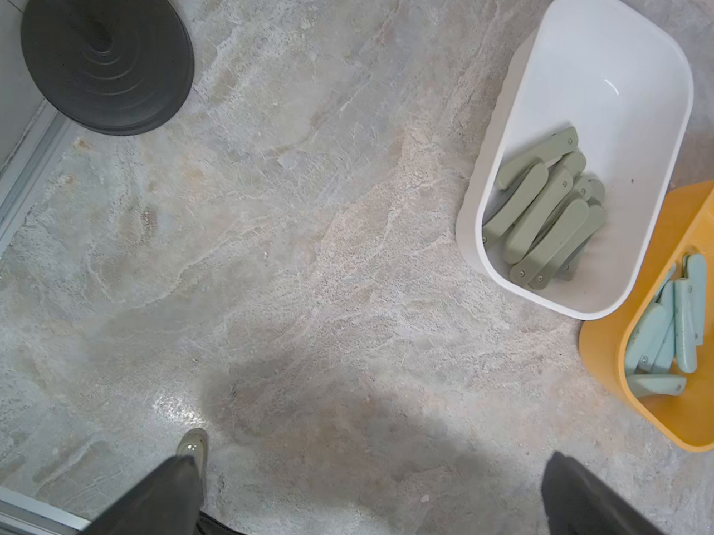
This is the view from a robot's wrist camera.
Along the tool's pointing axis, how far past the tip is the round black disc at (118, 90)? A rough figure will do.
About 236 mm.
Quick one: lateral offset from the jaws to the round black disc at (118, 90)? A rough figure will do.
189 mm left.
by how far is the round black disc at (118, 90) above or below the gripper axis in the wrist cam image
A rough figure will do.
66 mm up.
